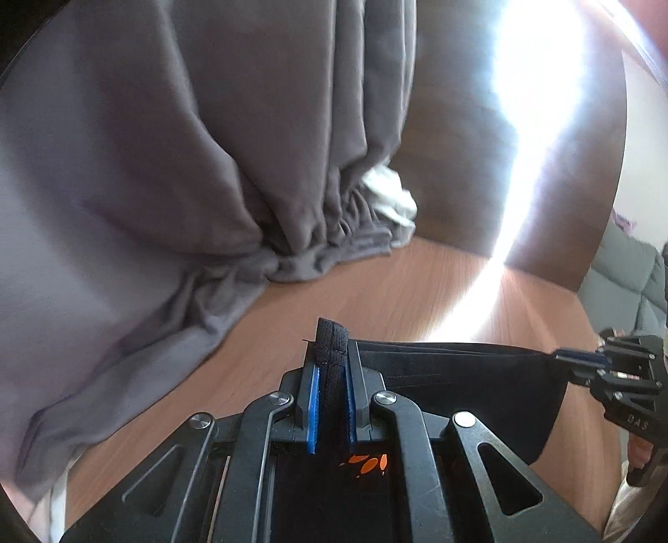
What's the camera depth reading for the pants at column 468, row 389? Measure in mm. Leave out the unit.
146

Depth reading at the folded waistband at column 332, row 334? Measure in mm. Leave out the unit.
110

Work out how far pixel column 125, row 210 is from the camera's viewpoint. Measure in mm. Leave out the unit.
162

